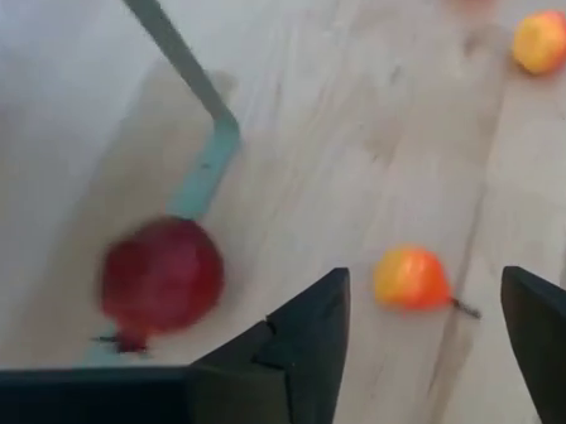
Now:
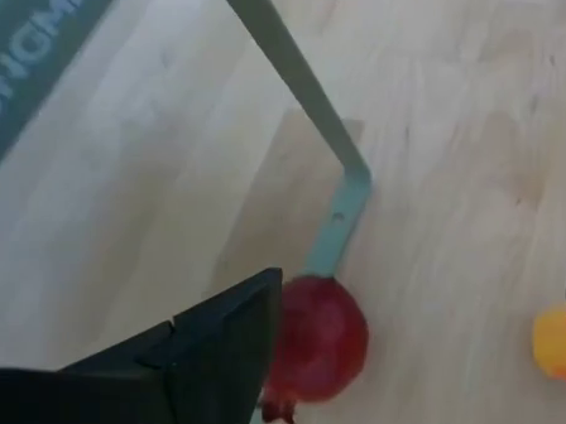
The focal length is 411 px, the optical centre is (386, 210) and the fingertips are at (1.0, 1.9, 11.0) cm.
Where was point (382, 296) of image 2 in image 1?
[245, 240]
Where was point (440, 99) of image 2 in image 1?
[312, 62]
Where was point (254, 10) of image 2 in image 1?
out of view
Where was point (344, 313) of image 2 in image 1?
[200, 250]
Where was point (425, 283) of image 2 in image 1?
[286, 228]
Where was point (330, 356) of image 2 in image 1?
[183, 290]
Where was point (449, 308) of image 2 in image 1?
[308, 250]
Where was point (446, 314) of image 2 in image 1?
[305, 255]
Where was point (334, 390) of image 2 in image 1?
[188, 320]
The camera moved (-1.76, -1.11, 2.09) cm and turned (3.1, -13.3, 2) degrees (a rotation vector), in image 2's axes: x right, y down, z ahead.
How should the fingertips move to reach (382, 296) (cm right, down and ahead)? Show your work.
Same point in image 1: (245, 240)
Lens distortion: small
With the camera's turn undone = (245, 240) rotated by (-3.1, 13.3, -2) degrees = (346, 264)
Parallax in x = 346 − 382 = -36 px
Pixels from centre = 346 − 386 = -40 px
Depth = (focal length × move right − pixels from centre × move ahead) ÷ parallax = (411 × (-1.76) − (-40) × 2.09) ÷ (-36) = (-723.36 − (-83.6)) ÷ (-36) = -639.76 ÷ (-36) = 17.8 cm
Right of the camera = (x − centre x) × depth ÷ focal length = (382 − 386) × 17.8 ÷ 411 = -0.2 cm
Down from the camera = (y − centre y) × depth ÷ focal length = (296 − 210) × 17.8 ÷ 411 = 3.7 cm
From the fingertips = (right, down, depth) − fingertips = (-0.2, 3.7, 17.8) − (1.0, 1.9, 11.0) = (-1.2, 1.8, 6.8) cm
Would the fingertips close on that exact spot? no
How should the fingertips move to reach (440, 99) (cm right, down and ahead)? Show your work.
Same point in image 1: (312, 62)
Lens distortion: small
With the camera's turn undone = (312, 62) rotated by (-3.1, 13.3, -2) degrees = (404, 90)
Parallax in x = 404 − 440 = -36 px
Pixels from centre = 404 − 386 = 18 px
Depth = (focal length × move right − pixels from centre × move ahead) ÷ parallax = (411 × (-1.76) − 18 × 2.09) ÷ (-36) = (-723.36 − 37.62) ÷ (-36) = -760.98 ÷ (-36) = 21.1 cm
Right of the camera = (x − centre x) × depth ÷ focal length = (440 − 386) × 21.1 ÷ 411 = 2.8 cm
Down from the camera = (y − centre y) × depth ÷ focal length = (99 − 210) × 21.1 ÷ 411 = -5.7 cm
From the fingertips = (right, down, depth) − fingertips = (2.8, -5.7, 21.1) − (1.0, 1.9, 11.0) = (1.8, -7.6, 10.1) cm
Would the fingertips close on that exact spot? no
